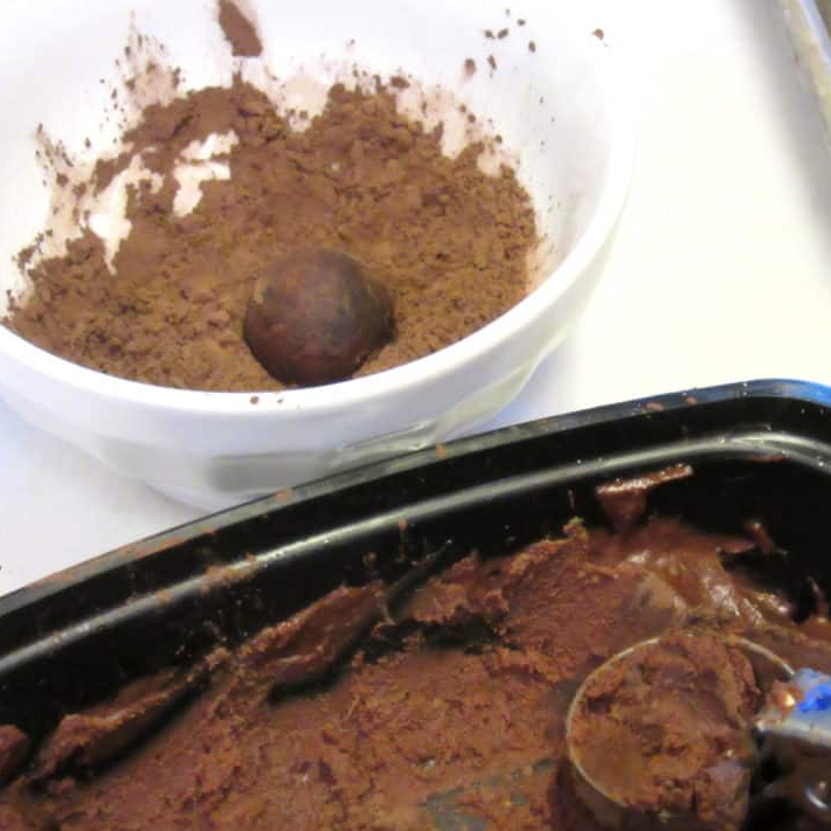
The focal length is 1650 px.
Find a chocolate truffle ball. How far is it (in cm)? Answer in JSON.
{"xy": [317, 317], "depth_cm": 33.3}
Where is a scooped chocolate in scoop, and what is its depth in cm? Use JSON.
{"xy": [672, 734], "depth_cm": 30.8}
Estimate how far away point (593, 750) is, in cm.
31.4
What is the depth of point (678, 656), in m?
0.315
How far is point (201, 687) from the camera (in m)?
0.313
